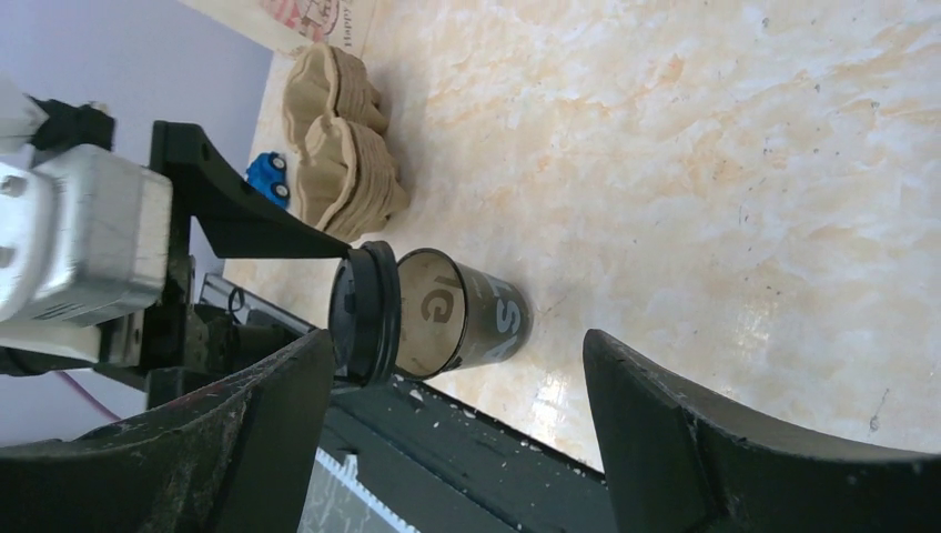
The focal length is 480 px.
The approach depth from the fingertips to the lid is about 7cm.
The TCP must translate sideways to align with the lid, by 5cm to the left.
